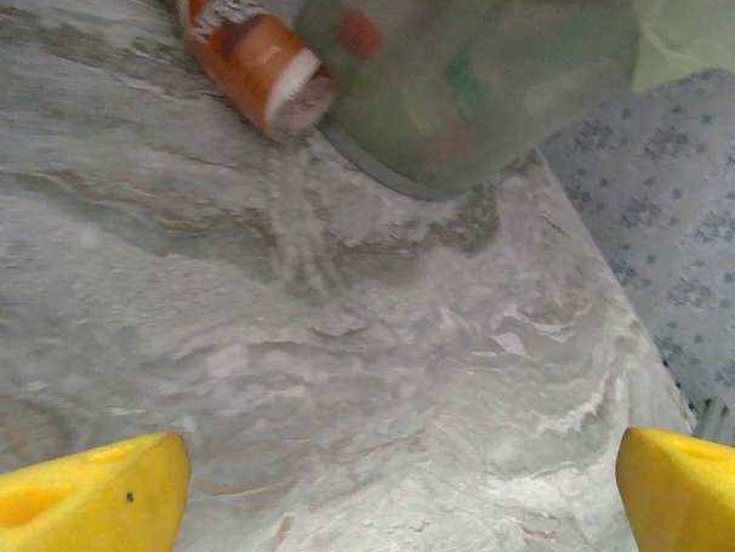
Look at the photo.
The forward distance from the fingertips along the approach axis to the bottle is 24.0 centimetres.
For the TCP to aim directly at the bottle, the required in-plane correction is 9.0 centimetres to the left and 7.1 centimetres up.
